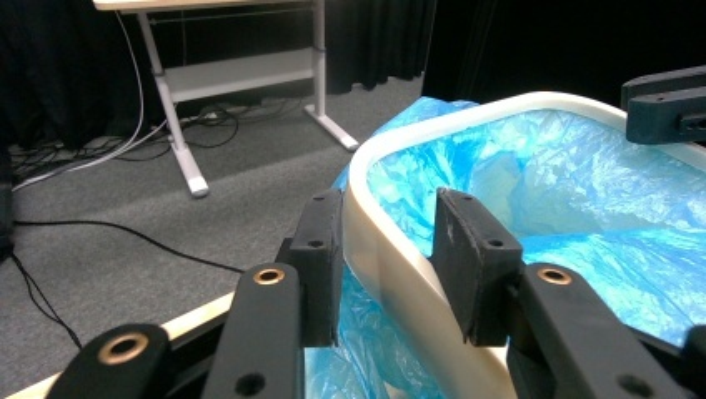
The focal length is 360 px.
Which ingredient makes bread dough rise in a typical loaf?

Yeast

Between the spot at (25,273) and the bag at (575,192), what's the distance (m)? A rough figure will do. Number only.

1.5

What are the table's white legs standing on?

The table's legs are standing on a grey carpeted floor.

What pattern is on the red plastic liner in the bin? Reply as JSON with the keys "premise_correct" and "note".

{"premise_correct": false, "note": "The plastic liner is blue, not red, and it looks plain and crinkled with no printed pattern."}

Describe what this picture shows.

Dark gripper fingers are positioned on either side of the pale rim of a lined container, with a carpeted floor, cables, a table and black curtains behind.

